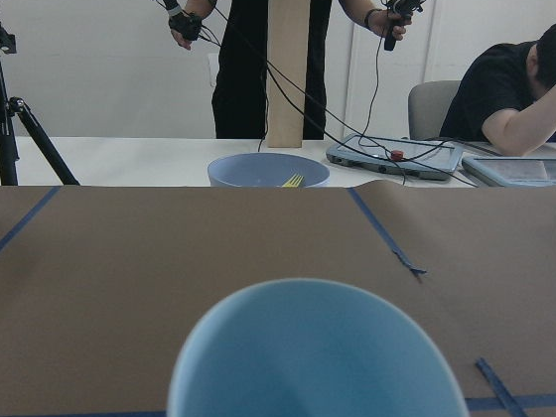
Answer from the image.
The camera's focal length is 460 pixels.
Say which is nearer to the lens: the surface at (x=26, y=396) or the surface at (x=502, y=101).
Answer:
surface at (x=26, y=396)
